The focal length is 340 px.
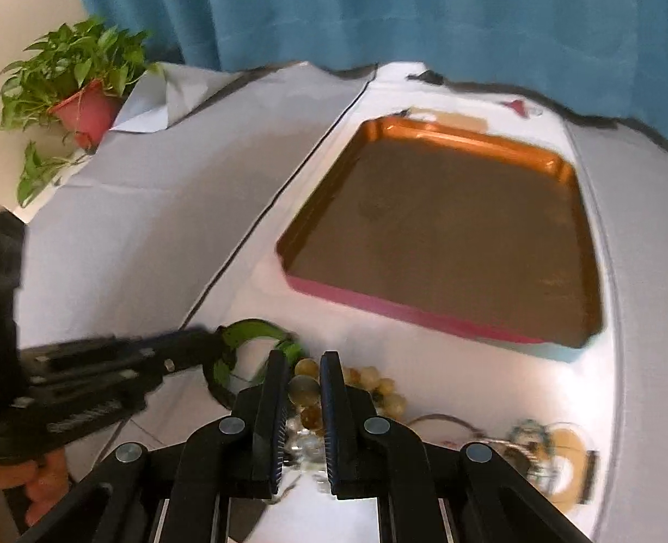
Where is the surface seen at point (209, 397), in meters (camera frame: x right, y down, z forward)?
(-0.079, 0.082, 0.195)

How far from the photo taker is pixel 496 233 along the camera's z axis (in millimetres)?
256

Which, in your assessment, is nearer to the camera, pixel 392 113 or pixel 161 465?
pixel 161 465

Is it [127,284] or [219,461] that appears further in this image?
[127,284]

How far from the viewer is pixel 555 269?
0.726ft

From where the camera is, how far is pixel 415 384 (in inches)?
7.33

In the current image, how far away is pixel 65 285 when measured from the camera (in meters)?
0.287

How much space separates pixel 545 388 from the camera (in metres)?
0.168

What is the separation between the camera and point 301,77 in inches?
21.76

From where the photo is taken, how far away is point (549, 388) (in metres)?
0.168

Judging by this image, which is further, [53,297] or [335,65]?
[335,65]

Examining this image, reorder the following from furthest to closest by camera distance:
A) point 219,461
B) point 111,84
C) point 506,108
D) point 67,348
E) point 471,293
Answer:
point 111,84
point 506,108
point 471,293
point 67,348
point 219,461

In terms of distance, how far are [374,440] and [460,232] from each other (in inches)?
8.81

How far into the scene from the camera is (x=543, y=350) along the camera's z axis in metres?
0.176

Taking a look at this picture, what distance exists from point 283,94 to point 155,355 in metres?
0.507

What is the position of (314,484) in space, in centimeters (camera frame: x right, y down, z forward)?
(-0.8, 11.5, 15.4)

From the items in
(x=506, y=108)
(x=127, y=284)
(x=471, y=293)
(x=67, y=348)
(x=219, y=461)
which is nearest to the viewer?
(x=219, y=461)

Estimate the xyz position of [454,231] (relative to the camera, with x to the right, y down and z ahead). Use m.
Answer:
(0.100, -0.032, 0.263)

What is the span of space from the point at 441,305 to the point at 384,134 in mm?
244

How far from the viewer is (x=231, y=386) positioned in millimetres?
197

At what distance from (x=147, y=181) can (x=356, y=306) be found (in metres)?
0.350

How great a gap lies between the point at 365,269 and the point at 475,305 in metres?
0.085

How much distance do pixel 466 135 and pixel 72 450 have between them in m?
0.488
